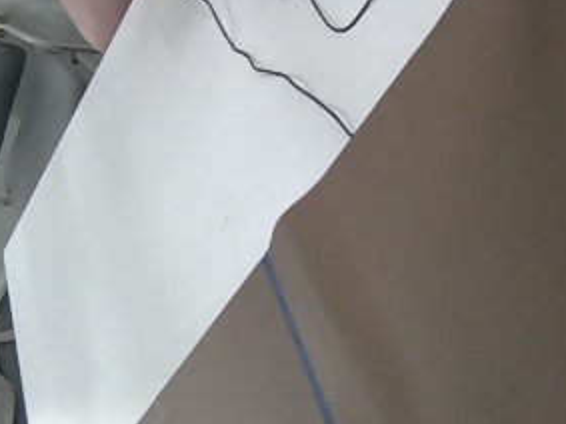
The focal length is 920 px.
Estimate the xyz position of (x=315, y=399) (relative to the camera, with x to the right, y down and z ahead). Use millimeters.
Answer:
(27, 155, 767)

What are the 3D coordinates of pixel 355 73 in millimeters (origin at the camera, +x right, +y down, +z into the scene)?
(75, -144, 956)

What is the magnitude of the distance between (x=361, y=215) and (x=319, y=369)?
13.3 cm

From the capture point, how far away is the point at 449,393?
2.112 feet

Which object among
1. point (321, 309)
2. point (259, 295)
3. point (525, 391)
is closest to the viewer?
point (525, 391)

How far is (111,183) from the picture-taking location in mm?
1416

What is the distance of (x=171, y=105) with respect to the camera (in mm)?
1289

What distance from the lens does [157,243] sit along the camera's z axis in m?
1.26

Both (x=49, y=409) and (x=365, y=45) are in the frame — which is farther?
(x=49, y=409)

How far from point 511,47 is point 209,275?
1.949 ft

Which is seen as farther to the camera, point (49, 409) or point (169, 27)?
point (49, 409)

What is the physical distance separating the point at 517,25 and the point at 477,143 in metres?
0.09

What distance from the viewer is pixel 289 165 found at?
3.388 feet

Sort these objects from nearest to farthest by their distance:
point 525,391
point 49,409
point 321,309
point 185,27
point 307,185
point 525,391
point 321,309
point 307,185
point 185,27
point 49,409

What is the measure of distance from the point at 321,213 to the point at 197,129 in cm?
46.6

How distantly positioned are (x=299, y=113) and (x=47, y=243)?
0.72m

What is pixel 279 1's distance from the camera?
109.7 centimetres

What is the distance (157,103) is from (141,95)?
0.195ft

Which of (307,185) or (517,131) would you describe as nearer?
(517,131)

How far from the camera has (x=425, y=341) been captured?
0.67m

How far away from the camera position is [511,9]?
0.64 metres

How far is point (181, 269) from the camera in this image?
1.20m

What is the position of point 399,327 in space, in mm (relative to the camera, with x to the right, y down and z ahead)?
(87, 86, 695)
